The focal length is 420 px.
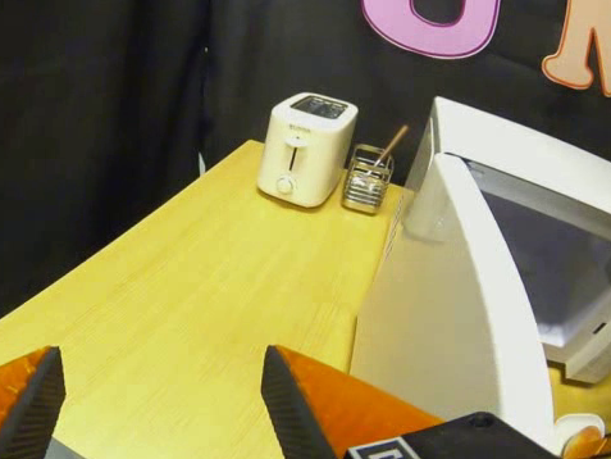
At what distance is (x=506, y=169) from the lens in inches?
14.08

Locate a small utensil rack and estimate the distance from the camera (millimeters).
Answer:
[369, 175], 738 millimeters

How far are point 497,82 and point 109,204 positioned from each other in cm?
78.9

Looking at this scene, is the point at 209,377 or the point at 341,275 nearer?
the point at 209,377

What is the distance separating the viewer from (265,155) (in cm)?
66.9

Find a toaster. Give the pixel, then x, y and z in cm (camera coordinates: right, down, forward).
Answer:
[302, 148], at (-0.1, -14.1, 62.6)

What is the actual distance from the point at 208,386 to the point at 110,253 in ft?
0.76

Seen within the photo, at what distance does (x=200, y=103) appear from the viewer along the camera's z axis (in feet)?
2.90

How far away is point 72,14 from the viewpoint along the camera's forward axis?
417mm

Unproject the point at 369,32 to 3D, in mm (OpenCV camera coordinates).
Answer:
(160, -437, 748)

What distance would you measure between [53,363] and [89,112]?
0.54 meters

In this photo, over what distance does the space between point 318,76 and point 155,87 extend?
34.6 centimetres

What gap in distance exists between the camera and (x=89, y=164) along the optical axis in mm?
568

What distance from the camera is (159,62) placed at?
27.99 inches

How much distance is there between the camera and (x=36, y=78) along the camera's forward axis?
41.1cm

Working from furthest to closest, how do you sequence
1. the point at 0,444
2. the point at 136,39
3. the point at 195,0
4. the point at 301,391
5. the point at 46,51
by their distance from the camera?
the point at 195,0
the point at 136,39
the point at 46,51
the point at 301,391
the point at 0,444

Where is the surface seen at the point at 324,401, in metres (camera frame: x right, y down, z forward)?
(0.010, 0.059, 0.115)

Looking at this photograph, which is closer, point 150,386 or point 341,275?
point 150,386

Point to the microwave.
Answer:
[565,221]

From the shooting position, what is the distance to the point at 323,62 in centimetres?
80.1

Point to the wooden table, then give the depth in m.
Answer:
(181, 312), 0.426 m
